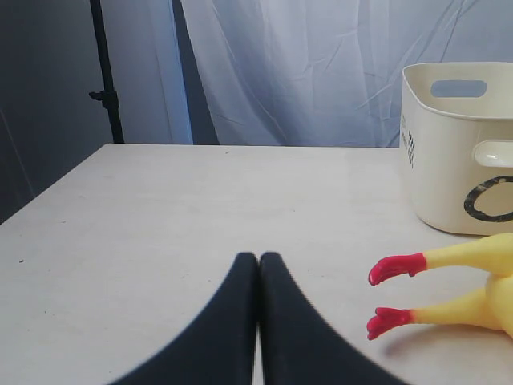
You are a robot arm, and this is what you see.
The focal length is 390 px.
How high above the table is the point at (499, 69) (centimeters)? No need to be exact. 13
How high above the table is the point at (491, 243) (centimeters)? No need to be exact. 9
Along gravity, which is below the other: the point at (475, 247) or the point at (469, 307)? point at (469, 307)
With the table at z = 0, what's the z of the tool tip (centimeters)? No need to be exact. 20
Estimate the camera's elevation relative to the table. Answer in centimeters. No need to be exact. 28
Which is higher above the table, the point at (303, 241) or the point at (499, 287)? point at (499, 287)
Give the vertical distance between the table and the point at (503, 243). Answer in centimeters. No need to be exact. 9
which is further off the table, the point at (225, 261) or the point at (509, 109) point at (509, 109)
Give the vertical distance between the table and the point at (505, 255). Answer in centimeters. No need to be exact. 9
